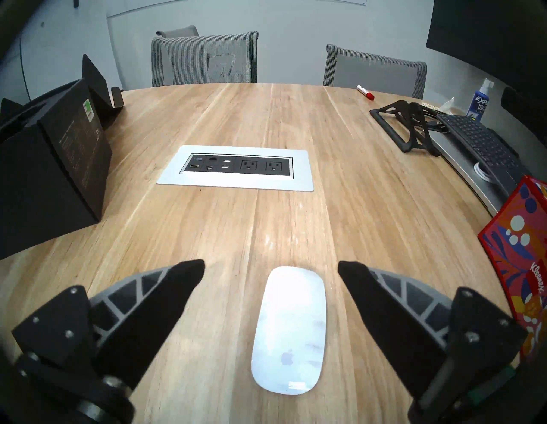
pixel x=247, y=230 depth (from camera)	0.257 meters.
closest to lens, pixel x=225, y=24 or the smooth white rounded mouse at pixel x=290, y=331	The smooth white rounded mouse at pixel x=290, y=331.
depth offset pixel x=365, y=222 relative to pixel x=152, y=290	0.199 meters.
